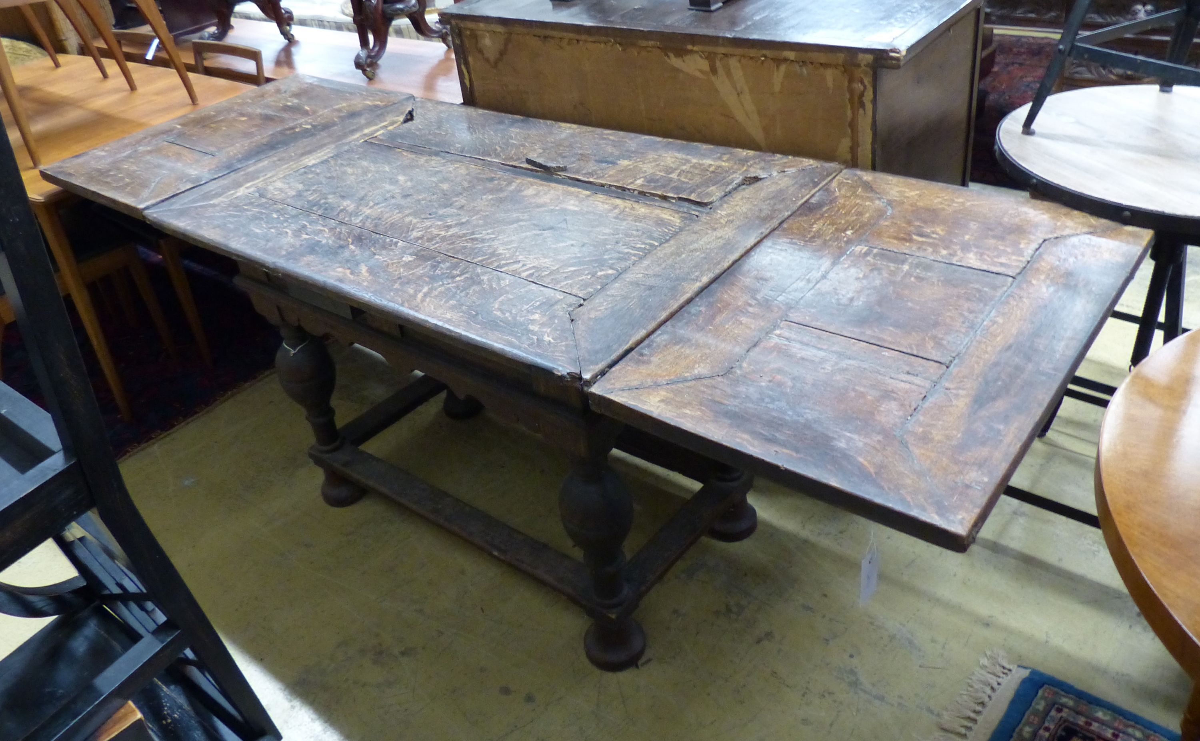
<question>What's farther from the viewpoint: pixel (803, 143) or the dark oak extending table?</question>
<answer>Pixel (803, 143).</answer>
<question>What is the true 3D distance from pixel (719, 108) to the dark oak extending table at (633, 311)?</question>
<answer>~0.77 metres.</answer>
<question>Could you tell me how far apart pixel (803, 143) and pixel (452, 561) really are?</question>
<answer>~1.15 metres.</answer>
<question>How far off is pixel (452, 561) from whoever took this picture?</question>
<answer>~2.67 metres.</answer>
